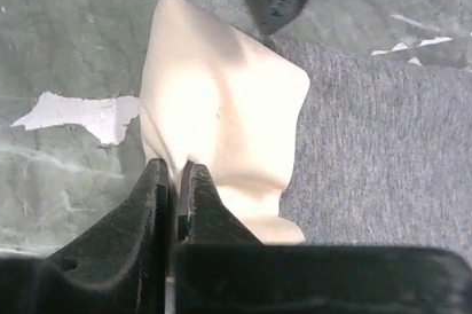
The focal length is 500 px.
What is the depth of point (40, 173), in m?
0.149
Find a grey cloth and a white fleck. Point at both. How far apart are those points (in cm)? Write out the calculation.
Grey cloth: pixel (457, 161), depth ≈ 20.0 cm
White fleck: pixel (102, 115), depth ≈ 15.7 cm
Gap in the image plane ≈ 13.6 cm
Depth gap = 20.0 - 15.7 = 4.3 cm
Distance = sqrt(gap in the image plane^2 + depth gap^2) = sqrt(13.6^2 + 4.3^2) = 14.3 cm
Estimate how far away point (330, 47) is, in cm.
18.7
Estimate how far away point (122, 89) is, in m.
0.160
